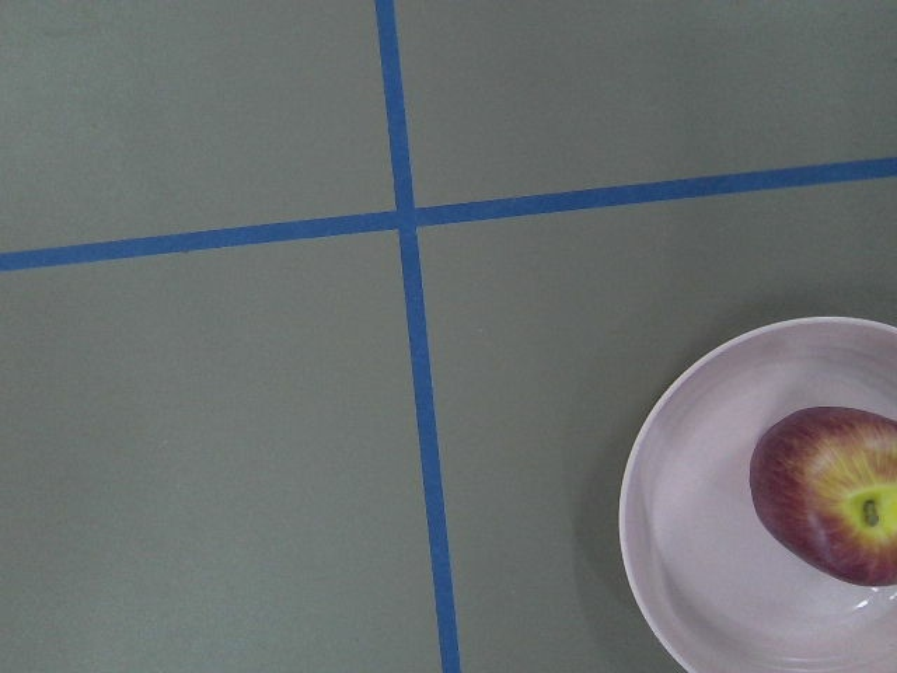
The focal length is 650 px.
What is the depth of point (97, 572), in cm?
36.8
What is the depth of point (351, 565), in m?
0.359
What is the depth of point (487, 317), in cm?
35.2
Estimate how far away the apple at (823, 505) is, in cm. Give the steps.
Actual span ~ 7.2 cm
Endpoints: (823, 407), (823, 571)
Apparent span = 571 - 407 = 164 px
Distance = focal length * actual span / apparent span = 650 * 7.2 / 164 = 28.5 cm
